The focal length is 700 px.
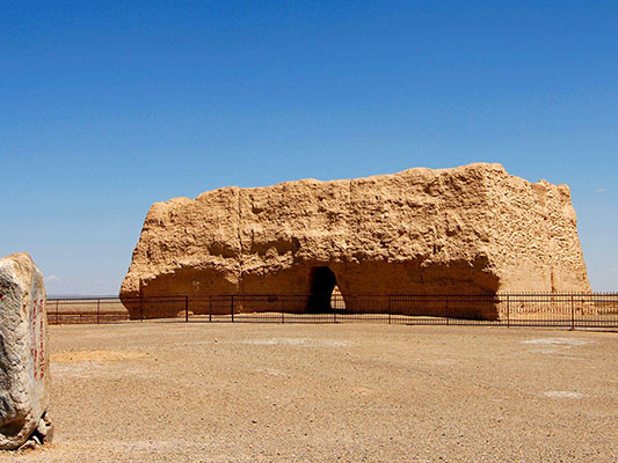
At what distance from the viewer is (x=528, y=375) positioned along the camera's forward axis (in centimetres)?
1169

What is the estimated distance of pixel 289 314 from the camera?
89.9 feet

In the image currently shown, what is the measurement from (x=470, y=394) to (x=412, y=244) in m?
16.1

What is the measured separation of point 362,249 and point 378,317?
3.35 metres

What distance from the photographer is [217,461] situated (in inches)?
250

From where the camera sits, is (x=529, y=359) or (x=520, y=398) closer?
(x=520, y=398)

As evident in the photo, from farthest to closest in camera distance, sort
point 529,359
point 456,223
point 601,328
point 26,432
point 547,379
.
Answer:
1. point 456,223
2. point 601,328
3. point 529,359
4. point 547,379
5. point 26,432

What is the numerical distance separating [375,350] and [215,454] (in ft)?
27.9

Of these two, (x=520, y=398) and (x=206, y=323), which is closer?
(x=520, y=398)

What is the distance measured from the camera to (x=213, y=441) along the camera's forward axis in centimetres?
721

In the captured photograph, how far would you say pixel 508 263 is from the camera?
969 inches

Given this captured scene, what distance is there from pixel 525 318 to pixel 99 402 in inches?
692

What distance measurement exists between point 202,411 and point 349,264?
18.6 m

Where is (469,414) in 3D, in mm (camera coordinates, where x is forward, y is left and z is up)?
(8573, -1967, -2259)

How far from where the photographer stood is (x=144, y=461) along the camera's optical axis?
629cm

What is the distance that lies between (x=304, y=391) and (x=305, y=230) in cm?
1831

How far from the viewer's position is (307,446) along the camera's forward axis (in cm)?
702

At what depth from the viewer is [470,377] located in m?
11.4

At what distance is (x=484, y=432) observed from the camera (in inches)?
300

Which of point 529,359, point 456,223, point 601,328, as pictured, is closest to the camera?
point 529,359

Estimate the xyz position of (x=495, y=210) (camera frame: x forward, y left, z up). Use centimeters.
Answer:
(2527, -677, 78)

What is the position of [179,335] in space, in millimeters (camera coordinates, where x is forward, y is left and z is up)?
(18476, 3422, -2737)

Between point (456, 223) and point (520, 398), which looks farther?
point (456, 223)
